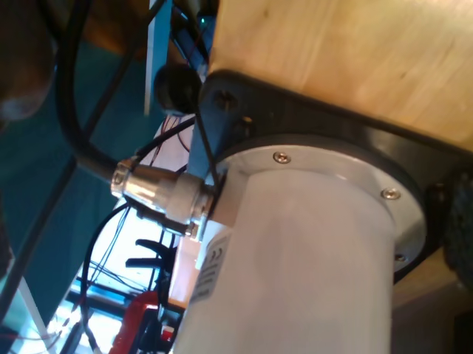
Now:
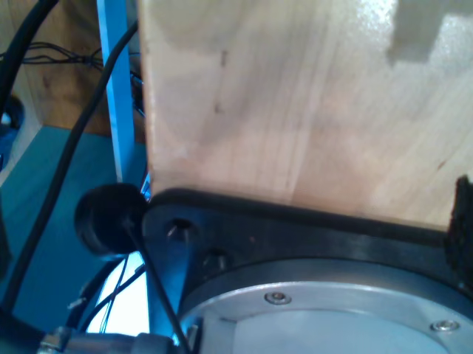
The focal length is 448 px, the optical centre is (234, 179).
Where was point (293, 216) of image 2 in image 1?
[302, 101]
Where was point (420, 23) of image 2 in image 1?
out of view
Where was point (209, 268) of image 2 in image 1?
[238, 134]
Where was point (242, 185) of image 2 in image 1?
[271, 73]
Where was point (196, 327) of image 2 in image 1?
[222, 174]
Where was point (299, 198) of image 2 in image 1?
[308, 88]
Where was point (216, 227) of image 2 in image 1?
[249, 101]
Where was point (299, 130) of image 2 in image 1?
[316, 36]
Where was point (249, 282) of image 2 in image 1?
[264, 143]
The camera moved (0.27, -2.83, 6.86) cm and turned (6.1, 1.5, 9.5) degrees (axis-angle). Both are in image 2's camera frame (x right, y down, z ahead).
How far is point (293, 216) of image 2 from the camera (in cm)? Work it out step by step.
Match in image 1: (302, 101)
Lens distortion: small
With the camera's turn undone = (302, 101) rotated by (-6.1, -1.5, -9.5) degrees = (280, 140)
Shift in y = 140 - 216 = -76 px
Pixels from centre = 140 - 179 = -39 px
Depth = (focal length * move down - pixels from centre * move ahead) / shift = (448 * (-2.83) - (-39) * 6.86) / (-76) = (-1267.84 - (-267.54)) / (-76) = -1000.3 / (-76) = 13.2 cm
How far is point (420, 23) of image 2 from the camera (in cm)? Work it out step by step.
Match in image 1: out of view, so can't triangulate
Depth by eye ~ 9.2 cm
